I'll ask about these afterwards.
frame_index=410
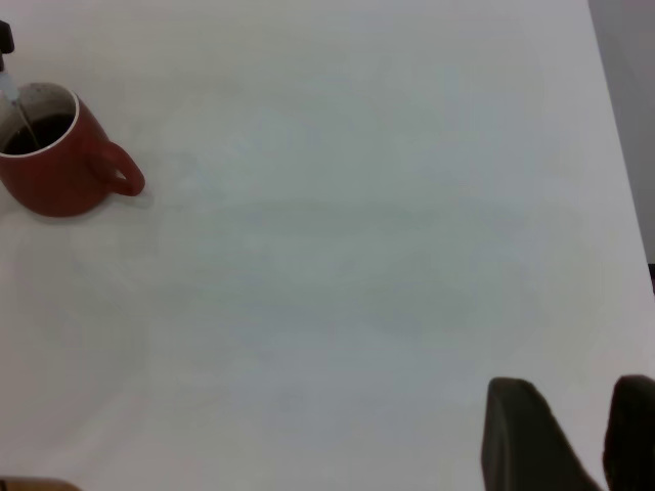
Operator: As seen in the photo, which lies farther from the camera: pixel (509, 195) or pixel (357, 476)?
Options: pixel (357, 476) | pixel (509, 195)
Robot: pixel (509, 195)
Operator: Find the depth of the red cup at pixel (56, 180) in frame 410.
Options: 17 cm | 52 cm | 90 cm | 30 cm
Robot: 52 cm
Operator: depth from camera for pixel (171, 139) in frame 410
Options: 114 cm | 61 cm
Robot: 61 cm
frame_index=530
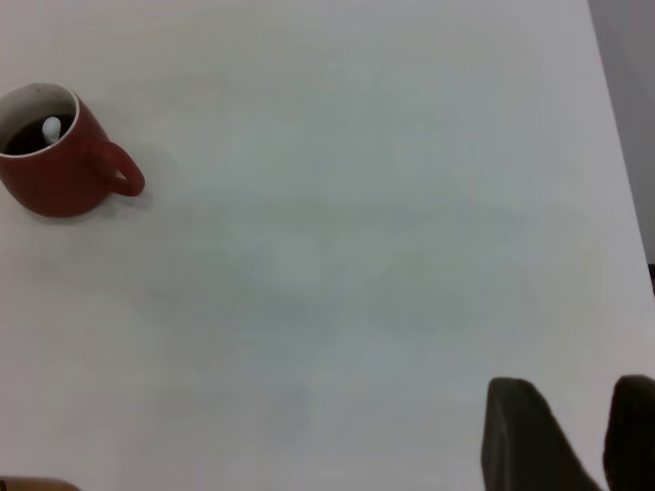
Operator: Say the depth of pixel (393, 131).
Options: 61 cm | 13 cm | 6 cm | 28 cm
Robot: 61 cm
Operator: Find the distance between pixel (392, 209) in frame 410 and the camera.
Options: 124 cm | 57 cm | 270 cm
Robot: 57 cm
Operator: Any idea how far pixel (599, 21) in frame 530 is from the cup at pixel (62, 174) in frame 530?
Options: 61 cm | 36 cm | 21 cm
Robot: 61 cm
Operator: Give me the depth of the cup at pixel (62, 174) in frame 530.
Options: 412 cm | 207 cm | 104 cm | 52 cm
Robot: 52 cm
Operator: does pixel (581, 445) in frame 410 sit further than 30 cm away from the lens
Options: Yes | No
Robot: Yes
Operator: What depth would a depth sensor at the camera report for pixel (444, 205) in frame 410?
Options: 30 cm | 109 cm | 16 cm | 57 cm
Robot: 57 cm
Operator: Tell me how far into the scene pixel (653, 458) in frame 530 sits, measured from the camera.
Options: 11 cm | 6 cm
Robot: 11 cm
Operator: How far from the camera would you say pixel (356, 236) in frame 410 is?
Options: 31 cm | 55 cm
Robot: 55 cm
